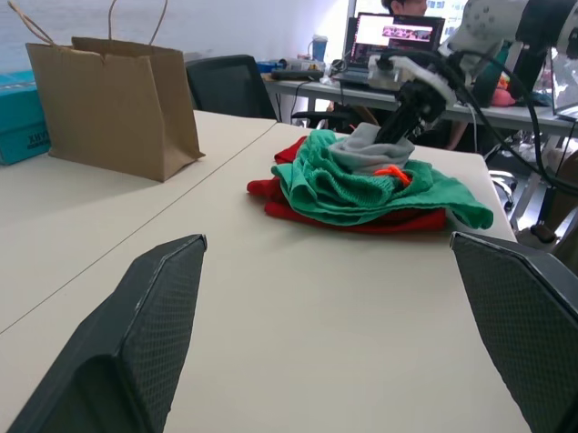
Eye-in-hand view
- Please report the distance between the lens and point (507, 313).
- Estimated at 3.0 inches.
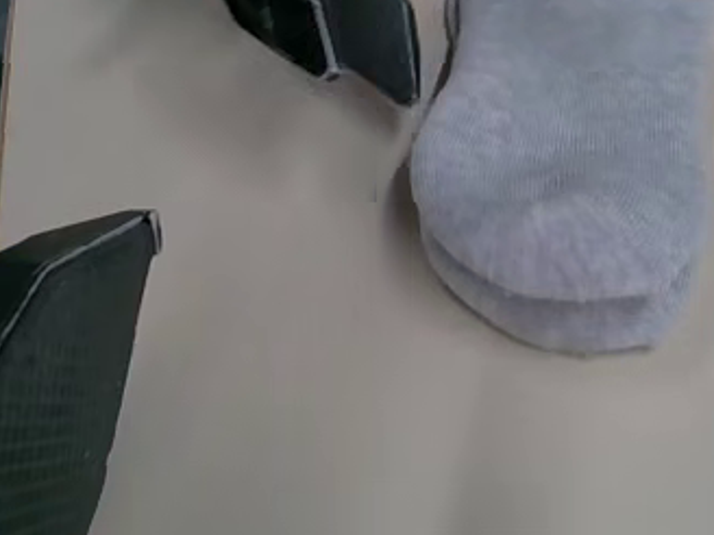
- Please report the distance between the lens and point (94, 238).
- Estimated at 3.4 inches.
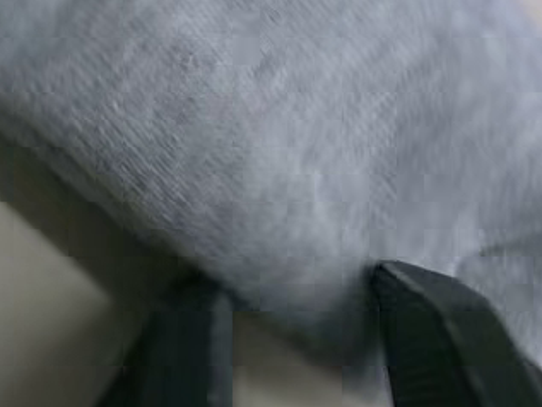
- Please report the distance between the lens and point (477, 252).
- Estimated at 4.3 inches.
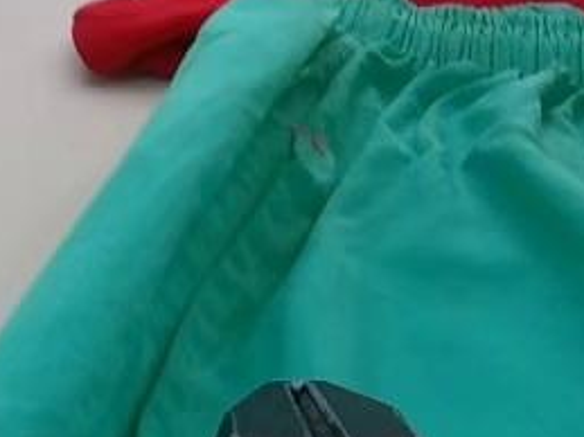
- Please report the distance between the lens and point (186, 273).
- Estimated at 5.3 inches.
